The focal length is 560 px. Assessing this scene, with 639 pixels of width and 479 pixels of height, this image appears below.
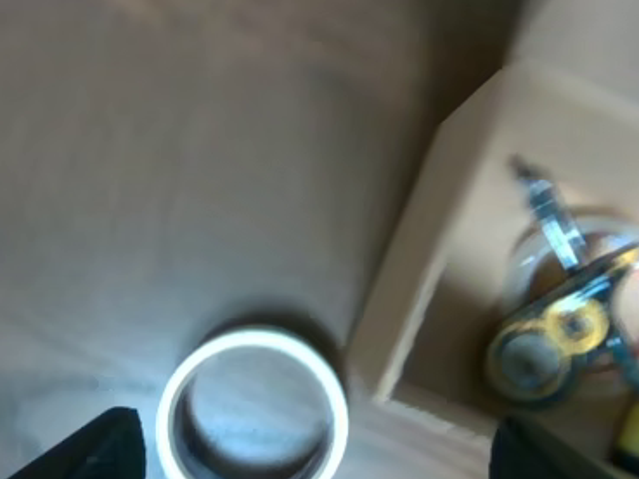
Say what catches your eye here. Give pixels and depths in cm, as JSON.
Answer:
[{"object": "tape roll", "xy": [253, 438], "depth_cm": 29.2}]

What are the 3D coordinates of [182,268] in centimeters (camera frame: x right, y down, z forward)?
(-7.1, 1.5, 29.3)

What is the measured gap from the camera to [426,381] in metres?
0.298

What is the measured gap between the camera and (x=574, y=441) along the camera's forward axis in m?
0.297

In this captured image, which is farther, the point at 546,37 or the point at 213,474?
the point at 213,474

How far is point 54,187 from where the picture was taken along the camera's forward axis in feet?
0.949

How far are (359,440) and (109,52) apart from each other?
0.797 feet

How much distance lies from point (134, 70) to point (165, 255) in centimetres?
9.9

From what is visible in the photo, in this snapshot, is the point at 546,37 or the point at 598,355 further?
the point at 598,355

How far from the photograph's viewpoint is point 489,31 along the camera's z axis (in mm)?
310

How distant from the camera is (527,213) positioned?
1.006ft

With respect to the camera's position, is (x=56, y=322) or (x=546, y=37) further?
(x=56, y=322)

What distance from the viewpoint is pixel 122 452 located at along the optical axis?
9.0cm

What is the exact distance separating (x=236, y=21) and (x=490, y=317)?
0.686 feet

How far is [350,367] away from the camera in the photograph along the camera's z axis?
29.7 cm

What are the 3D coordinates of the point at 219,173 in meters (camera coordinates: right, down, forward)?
(-0.053, -0.034, 0.296)

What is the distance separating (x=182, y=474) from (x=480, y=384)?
0.519ft

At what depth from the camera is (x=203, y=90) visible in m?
0.297
